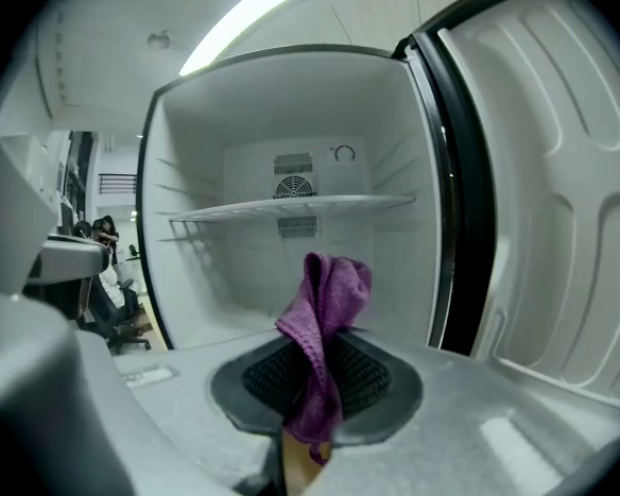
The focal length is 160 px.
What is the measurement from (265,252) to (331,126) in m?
0.319

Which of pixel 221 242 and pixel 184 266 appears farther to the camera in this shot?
pixel 221 242

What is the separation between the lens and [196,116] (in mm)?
207

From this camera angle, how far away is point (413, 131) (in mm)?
155

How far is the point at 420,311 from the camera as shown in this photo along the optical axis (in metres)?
0.185

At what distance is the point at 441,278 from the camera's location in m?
0.153

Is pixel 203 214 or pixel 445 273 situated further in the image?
pixel 203 214

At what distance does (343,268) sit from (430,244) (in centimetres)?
14.2

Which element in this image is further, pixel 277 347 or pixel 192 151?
pixel 192 151

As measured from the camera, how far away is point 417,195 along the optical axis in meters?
0.178

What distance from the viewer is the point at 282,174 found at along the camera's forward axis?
0.352 m

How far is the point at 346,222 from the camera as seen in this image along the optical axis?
35.9 cm

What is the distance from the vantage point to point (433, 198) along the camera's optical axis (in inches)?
5.88

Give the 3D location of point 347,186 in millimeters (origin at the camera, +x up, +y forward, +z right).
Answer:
(140, 344, 84)

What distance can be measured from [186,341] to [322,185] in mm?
395

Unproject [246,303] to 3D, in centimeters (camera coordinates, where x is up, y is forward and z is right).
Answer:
(-13.6, 37.6, -15.7)

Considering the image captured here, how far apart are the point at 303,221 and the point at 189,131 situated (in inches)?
11.57
